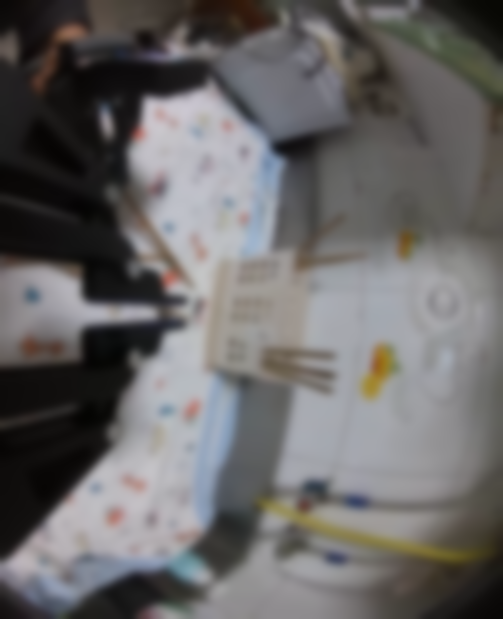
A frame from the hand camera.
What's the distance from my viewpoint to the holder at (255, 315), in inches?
about 13.5 inches

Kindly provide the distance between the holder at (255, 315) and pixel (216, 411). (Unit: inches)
about 8.0 inches

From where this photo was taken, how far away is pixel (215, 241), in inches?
about 15.8 inches

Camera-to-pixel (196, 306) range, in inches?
about 14.5 inches

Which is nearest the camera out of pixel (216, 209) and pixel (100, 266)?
pixel (100, 266)

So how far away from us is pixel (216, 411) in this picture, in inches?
about 16.2 inches

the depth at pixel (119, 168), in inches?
about 7.6 inches

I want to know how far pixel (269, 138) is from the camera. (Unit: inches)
about 21.3 inches

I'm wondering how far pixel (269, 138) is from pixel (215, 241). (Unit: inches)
about 16.1 inches

